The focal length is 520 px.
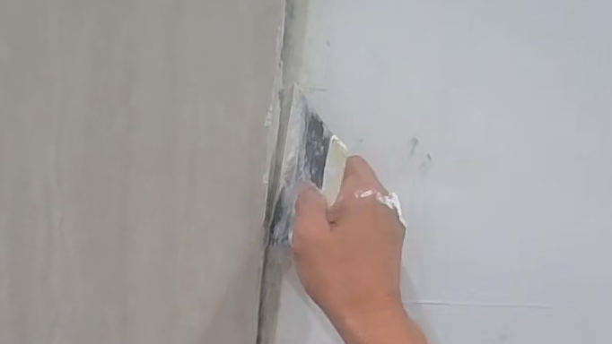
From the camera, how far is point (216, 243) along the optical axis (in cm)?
45.7

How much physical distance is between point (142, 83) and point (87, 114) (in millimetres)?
54

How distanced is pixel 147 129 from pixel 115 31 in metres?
0.08

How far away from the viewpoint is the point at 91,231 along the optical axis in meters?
0.46

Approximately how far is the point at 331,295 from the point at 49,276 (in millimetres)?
274

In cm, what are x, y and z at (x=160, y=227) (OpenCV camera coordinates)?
(-12.6, 4.8, 45.3)

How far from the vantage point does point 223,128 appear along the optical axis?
0.43 meters

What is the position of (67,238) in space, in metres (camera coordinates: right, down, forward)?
(-0.209, 0.059, 0.461)

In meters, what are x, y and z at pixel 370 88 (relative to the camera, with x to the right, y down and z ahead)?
(0.055, -0.072, 0.451)

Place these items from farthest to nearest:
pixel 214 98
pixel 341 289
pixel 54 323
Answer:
pixel 54 323
pixel 214 98
pixel 341 289

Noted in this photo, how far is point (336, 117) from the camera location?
0.46 metres

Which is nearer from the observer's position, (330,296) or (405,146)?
(330,296)

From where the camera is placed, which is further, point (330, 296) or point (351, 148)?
point (351, 148)

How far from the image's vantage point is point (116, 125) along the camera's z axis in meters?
0.43

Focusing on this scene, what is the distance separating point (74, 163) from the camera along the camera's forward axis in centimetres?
44.5

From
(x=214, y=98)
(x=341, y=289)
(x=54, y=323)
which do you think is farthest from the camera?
(x=54, y=323)

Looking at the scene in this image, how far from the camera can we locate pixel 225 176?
0.44 metres

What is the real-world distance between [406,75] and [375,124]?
4.8 centimetres

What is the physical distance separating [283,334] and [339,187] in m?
0.20

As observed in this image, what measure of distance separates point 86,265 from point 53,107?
0.14 meters

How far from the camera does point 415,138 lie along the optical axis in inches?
17.96

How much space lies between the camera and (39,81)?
1.403ft

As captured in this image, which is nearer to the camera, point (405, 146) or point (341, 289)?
point (341, 289)
